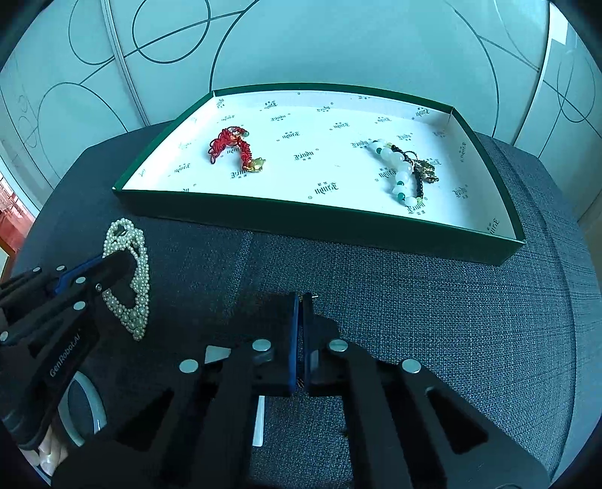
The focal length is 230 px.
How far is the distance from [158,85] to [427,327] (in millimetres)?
478

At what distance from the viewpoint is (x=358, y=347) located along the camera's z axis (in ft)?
0.248

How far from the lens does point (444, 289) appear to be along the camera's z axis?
0.411 ft

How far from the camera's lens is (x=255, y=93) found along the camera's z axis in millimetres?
256

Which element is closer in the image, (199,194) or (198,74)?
(199,194)

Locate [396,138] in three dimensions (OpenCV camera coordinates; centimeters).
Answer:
(10.2, -11.2, 21.5)

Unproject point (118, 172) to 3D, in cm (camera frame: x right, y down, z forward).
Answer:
(-24.7, -9.6, 22.9)

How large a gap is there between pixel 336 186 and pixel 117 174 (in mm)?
279

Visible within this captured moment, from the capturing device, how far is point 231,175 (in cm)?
19.2

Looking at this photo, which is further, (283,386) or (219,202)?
(219,202)

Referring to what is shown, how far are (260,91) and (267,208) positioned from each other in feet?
0.718

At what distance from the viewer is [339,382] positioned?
0.064 m

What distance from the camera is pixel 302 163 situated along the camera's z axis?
0.195 m

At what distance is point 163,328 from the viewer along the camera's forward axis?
12.1cm

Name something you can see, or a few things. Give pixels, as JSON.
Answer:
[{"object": "small gold earring", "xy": [314, 296]}]

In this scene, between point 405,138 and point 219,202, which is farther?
point 405,138

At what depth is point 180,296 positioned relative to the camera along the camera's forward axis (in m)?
0.132

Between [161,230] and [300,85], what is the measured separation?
23.1cm
